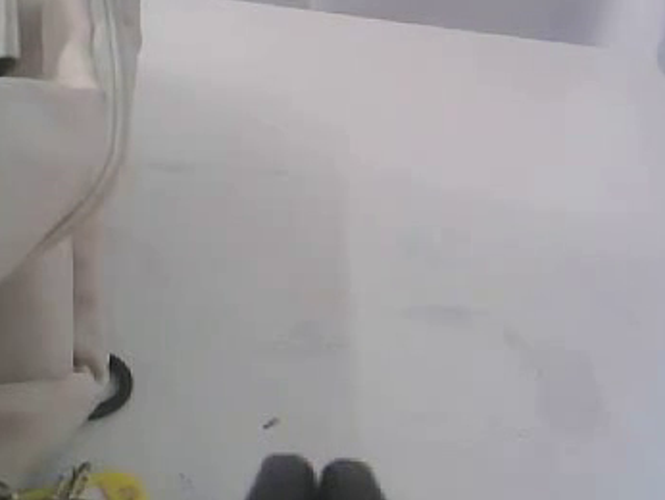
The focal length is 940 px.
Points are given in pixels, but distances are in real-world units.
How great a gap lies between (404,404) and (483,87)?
318 mm

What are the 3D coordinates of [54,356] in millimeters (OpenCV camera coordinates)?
(-91, 35, 307)

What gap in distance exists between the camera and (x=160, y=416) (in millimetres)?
346

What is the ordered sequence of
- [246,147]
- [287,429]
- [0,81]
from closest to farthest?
[0,81] → [287,429] → [246,147]

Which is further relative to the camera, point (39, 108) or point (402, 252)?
point (402, 252)

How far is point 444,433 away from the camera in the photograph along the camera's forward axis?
1.169 ft

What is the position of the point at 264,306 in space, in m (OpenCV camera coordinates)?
(-0.029, 0.024, 0.407)

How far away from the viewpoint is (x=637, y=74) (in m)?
0.678

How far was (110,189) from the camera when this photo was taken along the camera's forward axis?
26.7 cm

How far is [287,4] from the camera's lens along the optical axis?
2.488ft

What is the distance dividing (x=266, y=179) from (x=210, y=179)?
0.029 meters

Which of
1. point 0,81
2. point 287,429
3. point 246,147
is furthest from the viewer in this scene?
point 246,147

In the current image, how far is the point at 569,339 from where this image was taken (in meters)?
0.413

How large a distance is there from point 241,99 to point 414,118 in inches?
4.15

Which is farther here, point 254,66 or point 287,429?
point 254,66

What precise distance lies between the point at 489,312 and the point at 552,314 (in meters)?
0.029

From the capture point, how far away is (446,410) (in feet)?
1.202

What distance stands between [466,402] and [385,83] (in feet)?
0.974

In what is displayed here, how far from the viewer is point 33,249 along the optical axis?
24.9 centimetres

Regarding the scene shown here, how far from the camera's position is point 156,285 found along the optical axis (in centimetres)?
41.0

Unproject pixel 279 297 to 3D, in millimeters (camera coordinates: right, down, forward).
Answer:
(-23, 21, 413)

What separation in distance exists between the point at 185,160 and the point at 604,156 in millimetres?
247

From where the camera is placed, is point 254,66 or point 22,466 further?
point 254,66
